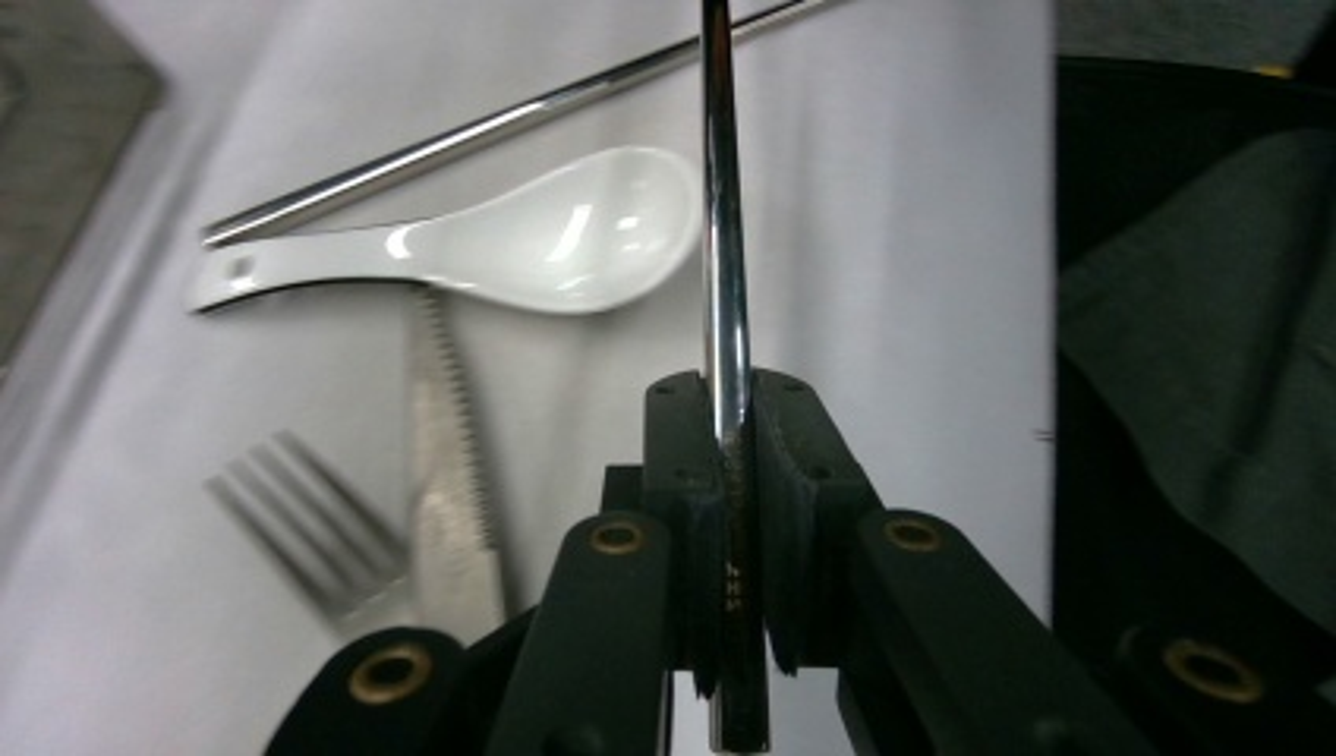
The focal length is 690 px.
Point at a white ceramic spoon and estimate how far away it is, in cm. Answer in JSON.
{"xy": [562, 247], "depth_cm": 16.9}
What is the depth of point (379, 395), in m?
0.17
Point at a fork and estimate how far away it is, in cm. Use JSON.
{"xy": [297, 511], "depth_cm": 15.9}
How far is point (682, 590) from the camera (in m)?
0.08
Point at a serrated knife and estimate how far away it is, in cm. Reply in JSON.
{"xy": [458, 559], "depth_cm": 14.7}
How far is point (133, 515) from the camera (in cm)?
16.1
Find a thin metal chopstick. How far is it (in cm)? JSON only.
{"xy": [282, 212], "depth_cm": 18.6}
